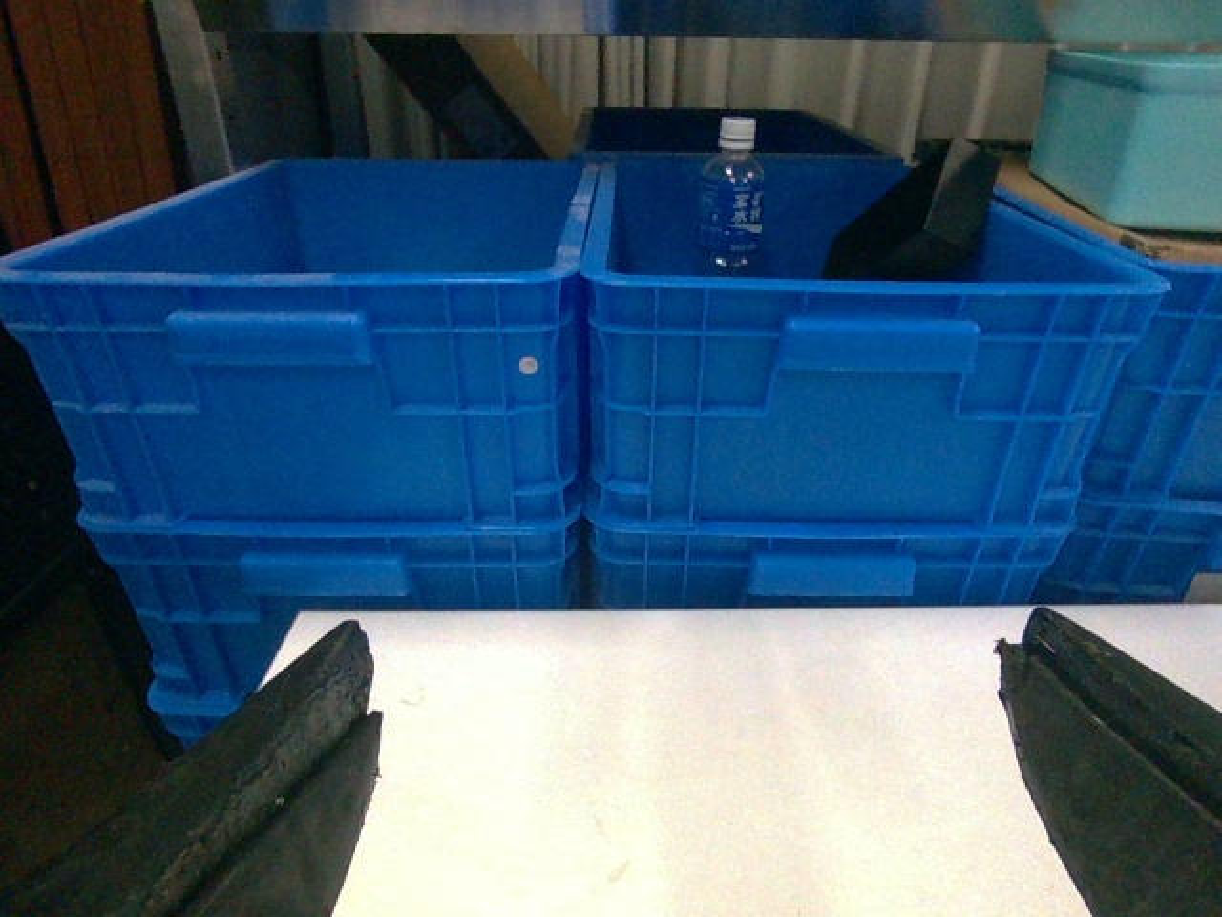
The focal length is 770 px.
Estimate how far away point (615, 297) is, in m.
0.402
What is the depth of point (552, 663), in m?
0.447
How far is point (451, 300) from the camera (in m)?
0.393
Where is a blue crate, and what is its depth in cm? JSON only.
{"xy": [337, 339], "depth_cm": 39.4}
